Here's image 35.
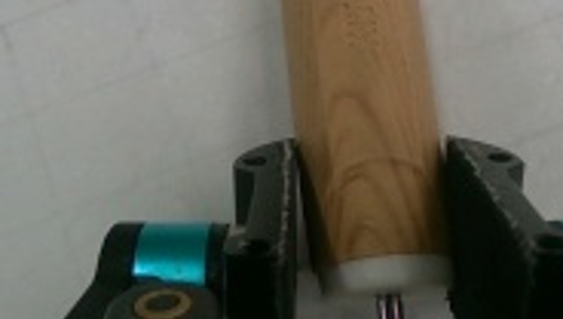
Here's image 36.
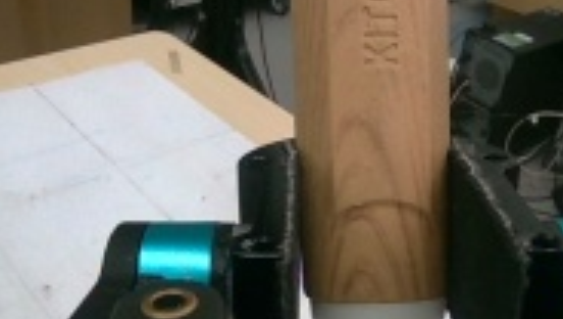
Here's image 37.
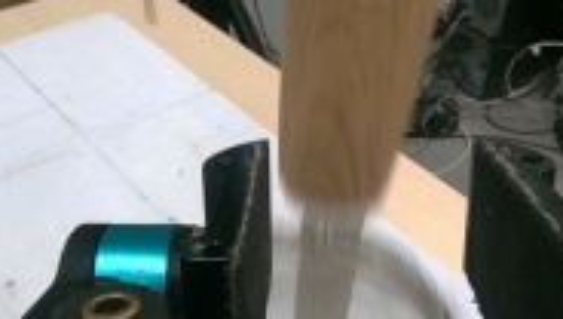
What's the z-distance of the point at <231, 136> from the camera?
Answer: 58.2 cm, roughly.
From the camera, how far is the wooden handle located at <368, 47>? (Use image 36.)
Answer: The camera is 8.6 cm from the wooden handle located at <368, 47>.
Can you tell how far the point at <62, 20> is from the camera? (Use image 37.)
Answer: 75.6 cm from the camera.
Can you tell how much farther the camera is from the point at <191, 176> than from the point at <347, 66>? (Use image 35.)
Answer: The gap is 2.4 cm.
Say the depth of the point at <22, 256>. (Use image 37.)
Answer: Somewhere near 47.0 cm.
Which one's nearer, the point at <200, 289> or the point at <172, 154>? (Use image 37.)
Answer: The point at <200, 289>, it seems.
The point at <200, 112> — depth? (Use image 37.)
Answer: The point at <200, 112> sits about 61.0 cm away.
